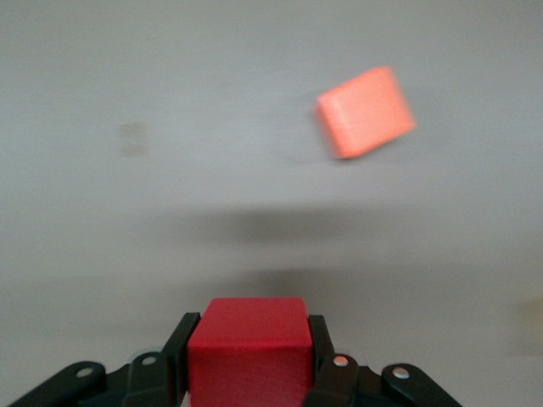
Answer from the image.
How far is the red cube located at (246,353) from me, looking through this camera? ~12.1cm
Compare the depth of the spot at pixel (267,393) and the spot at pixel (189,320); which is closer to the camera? The spot at pixel (267,393)
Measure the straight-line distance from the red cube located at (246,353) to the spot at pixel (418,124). ~24.4cm
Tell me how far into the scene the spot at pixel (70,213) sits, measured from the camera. ~29.0cm
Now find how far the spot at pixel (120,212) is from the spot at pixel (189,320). ~17.8cm
